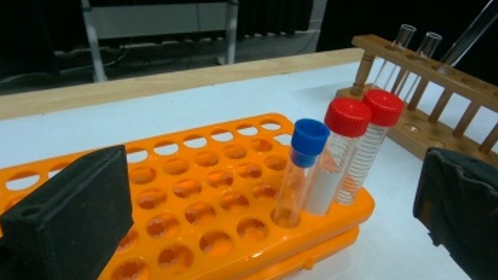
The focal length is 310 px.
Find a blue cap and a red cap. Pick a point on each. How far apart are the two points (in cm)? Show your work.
Blue cap: pixel (310, 131), depth ~ 14.1 cm
Red cap: pixel (349, 112), depth ~ 14.6 cm
Offset in the image plane ~ 2.1 cm
Depth offset = 14.6 - 14.1 = 0.5 cm
Total distance = sqrt(offset in the image plane**2 + depth offset**2) = sqrt(2.1**2 + 0.5**2) = 2.2 cm
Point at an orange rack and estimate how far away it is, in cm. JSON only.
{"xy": [204, 250], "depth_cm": 16.9}
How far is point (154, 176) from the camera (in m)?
0.207
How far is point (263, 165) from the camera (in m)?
0.220
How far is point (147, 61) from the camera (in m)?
1.924
